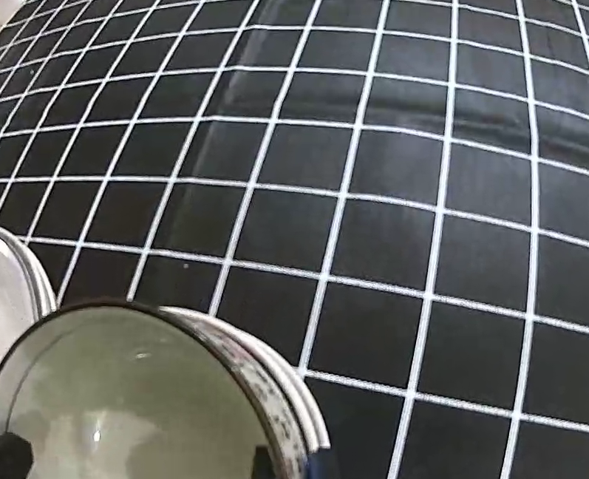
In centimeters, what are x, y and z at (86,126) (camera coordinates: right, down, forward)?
(-15.2, -9.2, 30.7)

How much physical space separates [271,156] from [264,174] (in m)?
0.01

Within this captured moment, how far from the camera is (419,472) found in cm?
17.1

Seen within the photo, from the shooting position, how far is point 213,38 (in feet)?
1.05

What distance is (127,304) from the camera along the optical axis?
114 mm

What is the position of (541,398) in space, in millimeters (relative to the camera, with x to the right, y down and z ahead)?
(114, 67, 174)

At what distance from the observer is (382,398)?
0.617 feet

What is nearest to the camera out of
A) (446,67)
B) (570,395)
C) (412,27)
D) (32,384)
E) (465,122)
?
(32,384)

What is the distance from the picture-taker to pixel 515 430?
17.0cm

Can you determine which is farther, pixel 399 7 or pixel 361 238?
pixel 399 7

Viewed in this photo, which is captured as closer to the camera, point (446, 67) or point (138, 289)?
point (138, 289)

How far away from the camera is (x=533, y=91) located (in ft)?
0.82

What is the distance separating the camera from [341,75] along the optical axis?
10.92 inches

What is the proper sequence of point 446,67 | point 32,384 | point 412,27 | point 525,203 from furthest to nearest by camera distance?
point 412,27
point 446,67
point 525,203
point 32,384

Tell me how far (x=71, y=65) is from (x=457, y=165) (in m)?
0.33

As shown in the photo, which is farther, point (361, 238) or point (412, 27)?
point (412, 27)

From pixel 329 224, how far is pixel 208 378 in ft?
0.40

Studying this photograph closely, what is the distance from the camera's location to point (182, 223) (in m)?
0.25

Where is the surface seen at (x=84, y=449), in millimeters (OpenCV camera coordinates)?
(-74, 69, 132)

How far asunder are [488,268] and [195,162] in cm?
17.4

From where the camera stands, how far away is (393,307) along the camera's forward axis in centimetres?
20.6

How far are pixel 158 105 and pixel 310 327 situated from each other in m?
0.19

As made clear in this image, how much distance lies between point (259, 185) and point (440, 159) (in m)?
0.10
